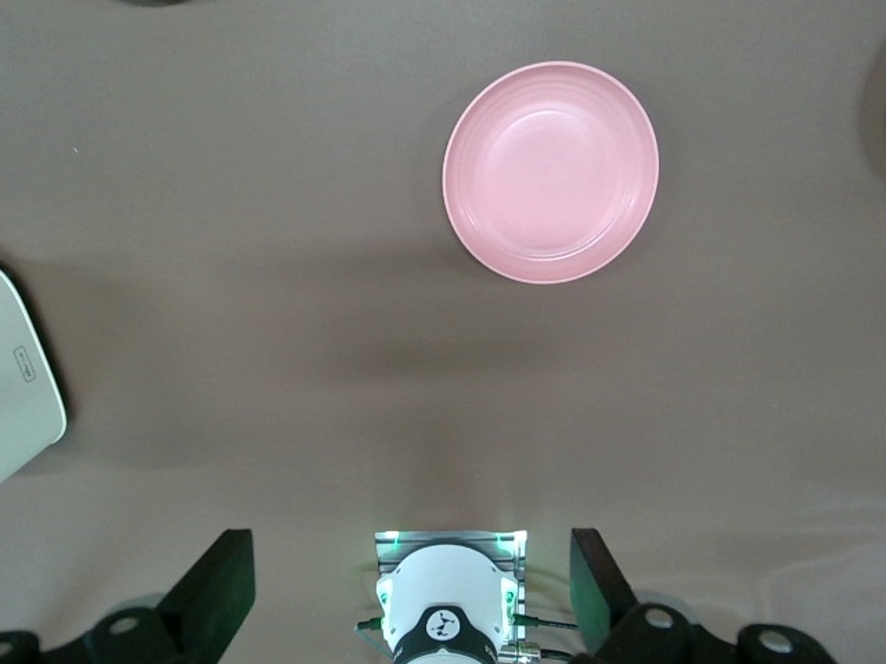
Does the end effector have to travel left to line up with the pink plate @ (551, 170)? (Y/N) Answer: N
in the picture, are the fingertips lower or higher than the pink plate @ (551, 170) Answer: lower
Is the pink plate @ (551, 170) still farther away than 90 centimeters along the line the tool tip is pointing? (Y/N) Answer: N
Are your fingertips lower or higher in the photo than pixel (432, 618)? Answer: higher
